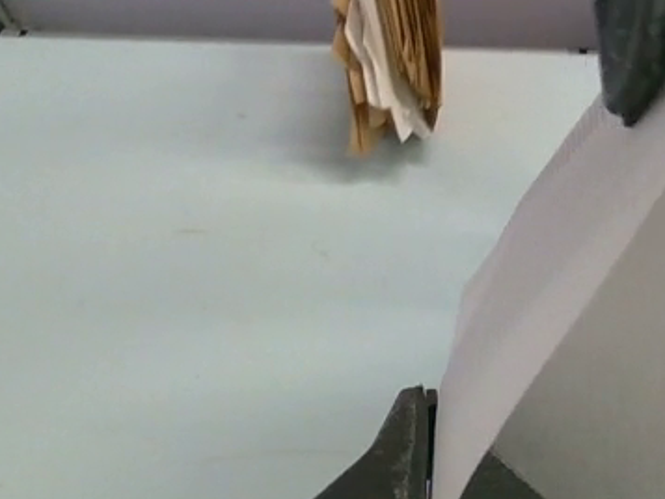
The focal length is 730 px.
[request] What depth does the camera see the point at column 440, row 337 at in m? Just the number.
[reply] 0.544
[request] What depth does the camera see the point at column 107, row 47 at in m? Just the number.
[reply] 0.818
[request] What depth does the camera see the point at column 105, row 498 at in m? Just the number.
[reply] 0.508
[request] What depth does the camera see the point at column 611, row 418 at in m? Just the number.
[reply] 0.113
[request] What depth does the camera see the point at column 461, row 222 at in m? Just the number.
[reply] 0.609
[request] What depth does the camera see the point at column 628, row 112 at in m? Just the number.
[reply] 0.114
